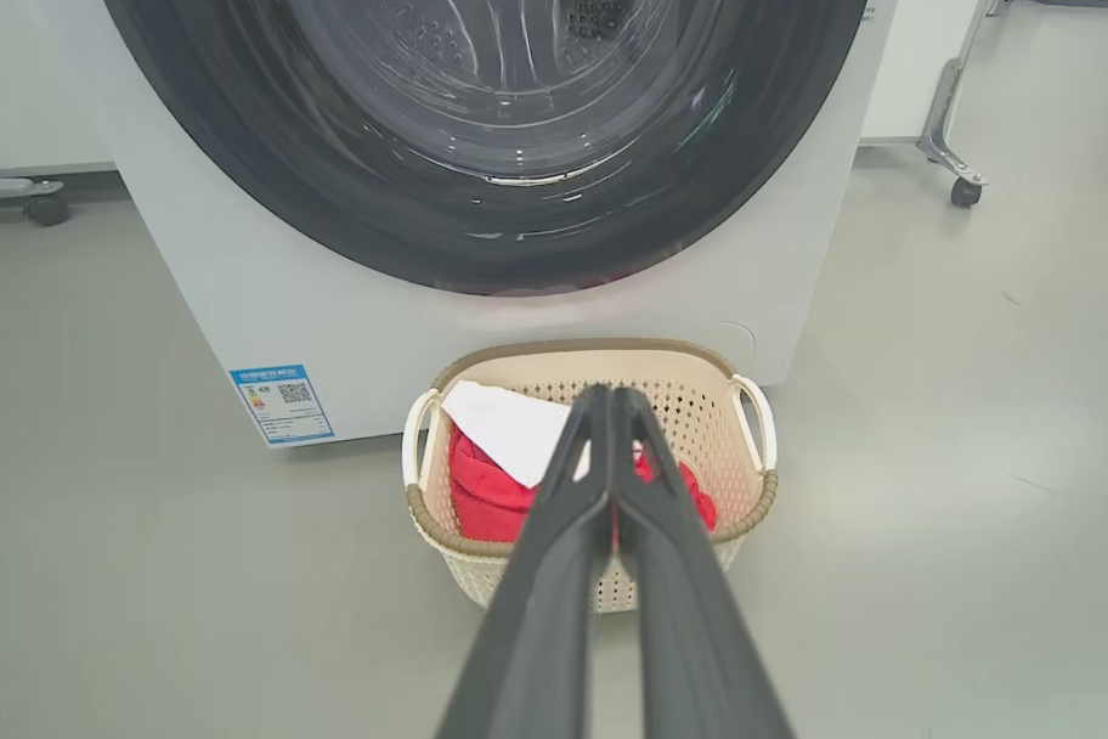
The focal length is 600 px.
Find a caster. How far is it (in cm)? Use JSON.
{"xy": [967, 192], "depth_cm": 109.0}
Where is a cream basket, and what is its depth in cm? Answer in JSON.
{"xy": [685, 378], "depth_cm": 56.1}
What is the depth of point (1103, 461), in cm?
63.3
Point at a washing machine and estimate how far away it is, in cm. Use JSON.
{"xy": [475, 92], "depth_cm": 45.1}
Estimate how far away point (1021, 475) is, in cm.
61.8
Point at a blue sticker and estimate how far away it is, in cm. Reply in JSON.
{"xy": [276, 390], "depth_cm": 55.2}
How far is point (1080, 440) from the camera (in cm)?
65.8
